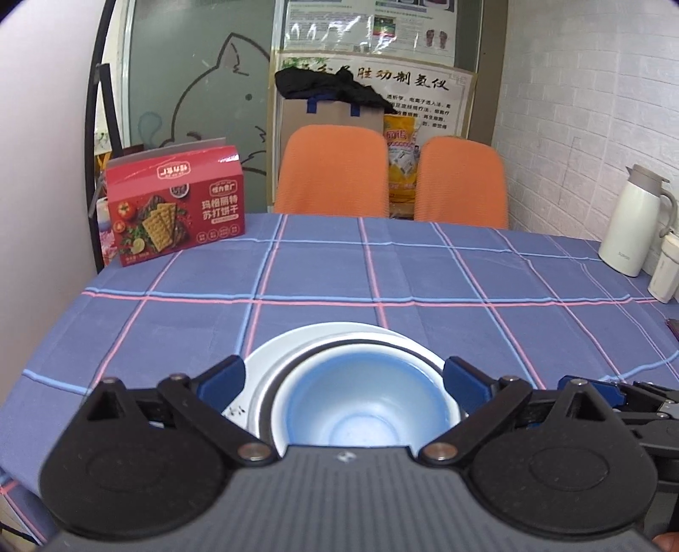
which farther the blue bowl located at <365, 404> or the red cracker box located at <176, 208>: The red cracker box
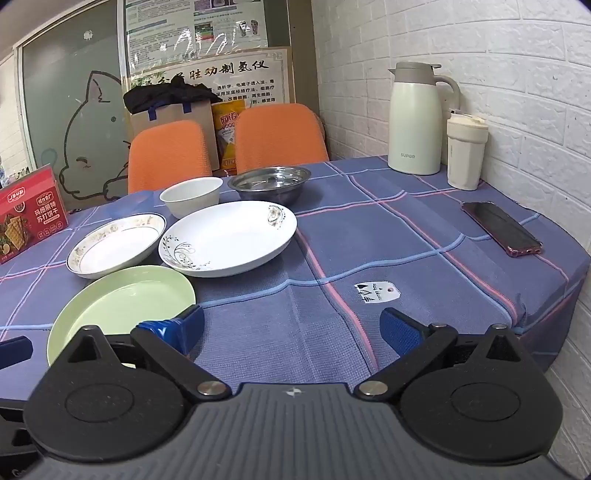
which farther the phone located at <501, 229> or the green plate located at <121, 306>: The phone
